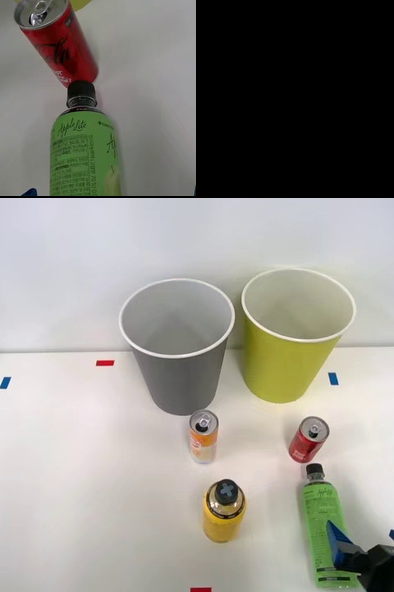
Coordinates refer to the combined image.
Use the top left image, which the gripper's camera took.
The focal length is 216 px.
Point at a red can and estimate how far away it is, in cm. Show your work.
Location: (57, 36)
Edges: (37, 51), (80, 27)
Size in pixels = sqrt((80 - 37)^2 + (51 - 27)^2) = 49 px
Real size ≈ 4.8 cm
Depth = focal length * real size / size in pixels = 216 * 4.8 / 49 = 21.2 cm
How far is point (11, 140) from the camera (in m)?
0.269
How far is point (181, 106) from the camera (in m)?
0.241
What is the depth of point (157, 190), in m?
0.213
